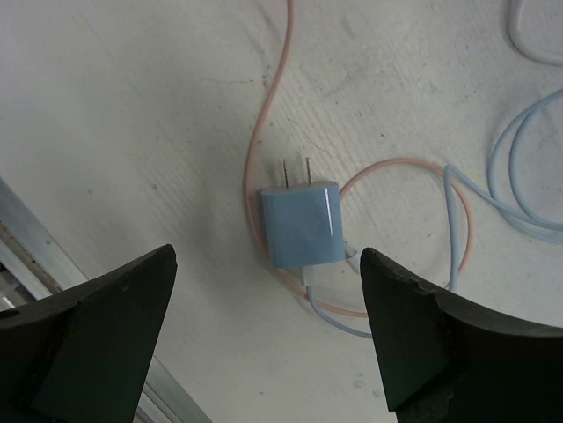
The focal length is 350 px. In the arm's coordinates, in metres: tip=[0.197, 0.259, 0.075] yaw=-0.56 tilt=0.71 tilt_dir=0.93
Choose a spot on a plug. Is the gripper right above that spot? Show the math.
Plug: pixel (302, 213)
Going straight down, the gripper lands at: (265, 234)
Error right in the image: about 0.019 m
Error up in the image: about 0.012 m
Image right, in the arm's axes = (cos(yaw), sin(yaw)) = (cos(-0.56), sin(-0.56)) = (0.847, -0.531)
Image up, in the arm's axes = (-sin(yaw), cos(yaw)) = (0.531, 0.847)
Move = error right * image right + error up * image up = 0.019 * (0.847, -0.531) + 0.012 * (0.531, 0.847) = (0.022, 0.000) m
New position = tip + move = (0.197, 0.259) + (0.022, 0.000) = (0.219, 0.259) m
Distance to move = sqrt(0.022^2 + 0.000^2) = 0.022 m
Lined up (within 0.02 m)? 0.022 >= 0.02, so no
